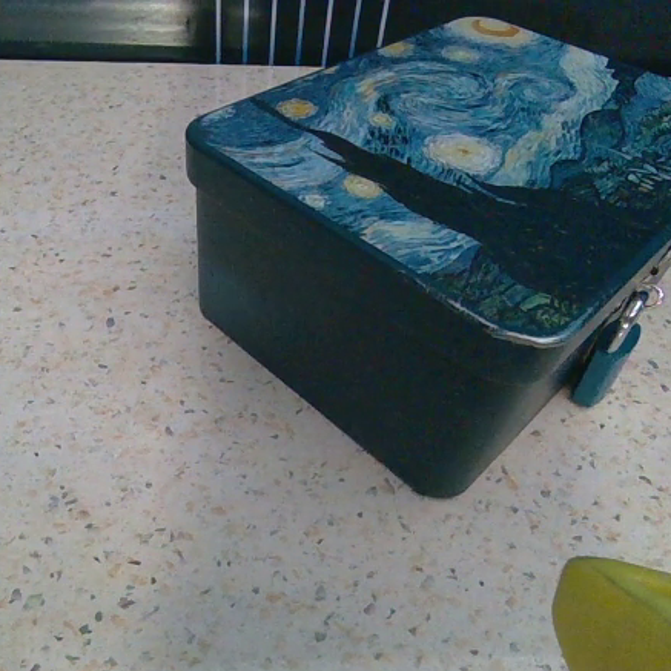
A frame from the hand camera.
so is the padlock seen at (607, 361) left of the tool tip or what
no
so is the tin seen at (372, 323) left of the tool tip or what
no
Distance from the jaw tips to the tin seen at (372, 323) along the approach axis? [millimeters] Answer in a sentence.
Along the gripper's pointing direction, the tin seen at (372, 323) lies ahead of the fingertips by 83 mm.
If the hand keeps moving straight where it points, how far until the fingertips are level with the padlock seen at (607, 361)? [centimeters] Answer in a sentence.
For the fingertips to be even with the padlock seen at (607, 361), the arm must advance 11.3 cm.
